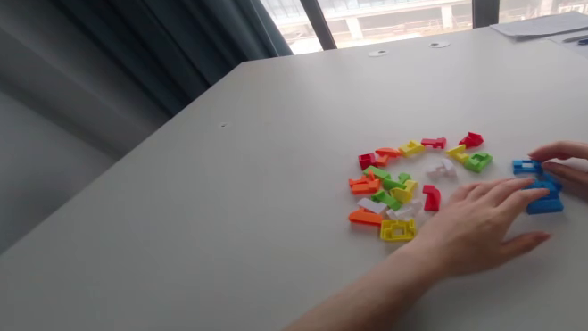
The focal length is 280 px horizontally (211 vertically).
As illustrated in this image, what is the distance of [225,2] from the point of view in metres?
1.095

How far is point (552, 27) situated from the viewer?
53.8 centimetres

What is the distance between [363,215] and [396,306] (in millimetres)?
125

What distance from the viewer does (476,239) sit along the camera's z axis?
0.228 metres

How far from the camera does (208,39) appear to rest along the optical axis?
49.36 inches

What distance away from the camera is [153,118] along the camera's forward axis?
149.2 cm

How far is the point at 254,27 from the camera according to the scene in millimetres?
1158

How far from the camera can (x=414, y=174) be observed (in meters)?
0.370

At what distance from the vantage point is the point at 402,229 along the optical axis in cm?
31.2

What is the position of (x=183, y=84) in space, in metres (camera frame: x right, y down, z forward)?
(-0.450, -0.477, 1.423)

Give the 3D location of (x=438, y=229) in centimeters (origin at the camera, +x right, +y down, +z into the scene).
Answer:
(13.4, 8.6, 25.7)

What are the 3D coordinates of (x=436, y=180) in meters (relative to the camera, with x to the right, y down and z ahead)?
(0.181, 0.032, 0.346)

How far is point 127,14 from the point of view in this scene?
3.976 ft
